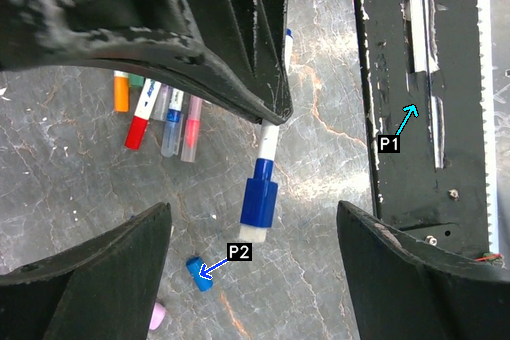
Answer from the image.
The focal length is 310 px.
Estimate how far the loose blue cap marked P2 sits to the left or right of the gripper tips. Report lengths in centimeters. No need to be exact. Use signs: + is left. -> 5
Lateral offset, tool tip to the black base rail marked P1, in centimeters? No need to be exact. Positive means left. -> -16
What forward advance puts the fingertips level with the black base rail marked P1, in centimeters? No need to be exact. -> 16
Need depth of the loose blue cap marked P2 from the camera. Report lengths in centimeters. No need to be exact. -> 29
